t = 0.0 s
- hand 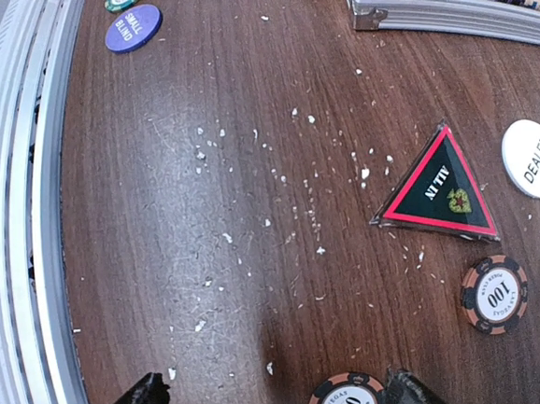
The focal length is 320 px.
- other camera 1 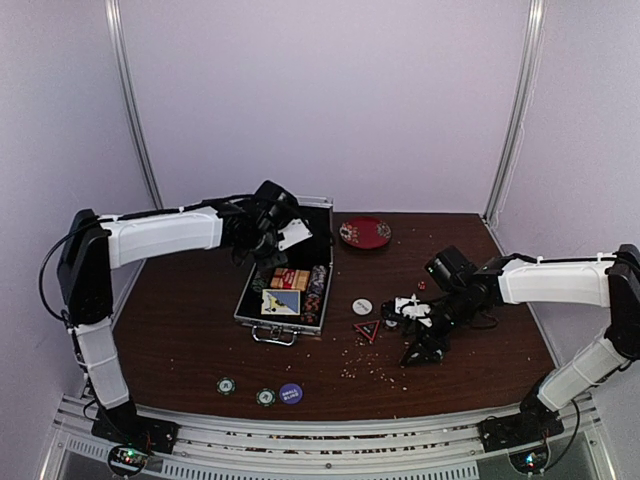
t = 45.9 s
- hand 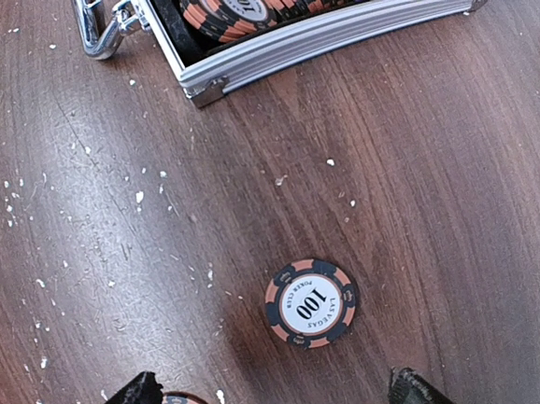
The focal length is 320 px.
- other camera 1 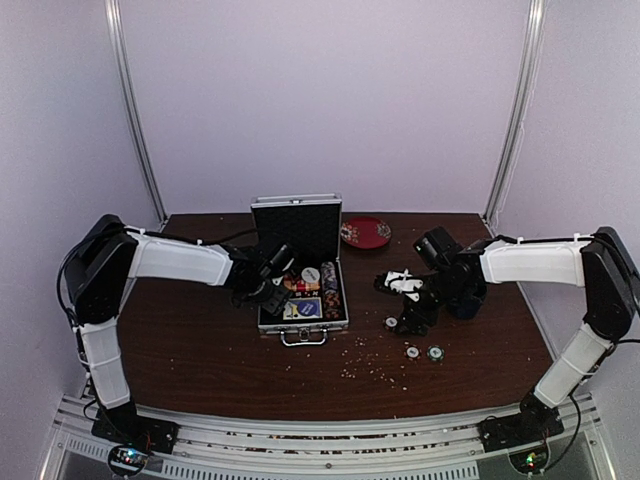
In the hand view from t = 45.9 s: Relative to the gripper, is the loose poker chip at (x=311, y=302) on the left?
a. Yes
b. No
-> b
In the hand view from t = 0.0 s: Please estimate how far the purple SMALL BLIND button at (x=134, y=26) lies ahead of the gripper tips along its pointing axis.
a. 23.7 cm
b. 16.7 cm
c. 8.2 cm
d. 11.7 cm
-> b
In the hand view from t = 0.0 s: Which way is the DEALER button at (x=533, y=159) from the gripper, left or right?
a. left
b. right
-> b
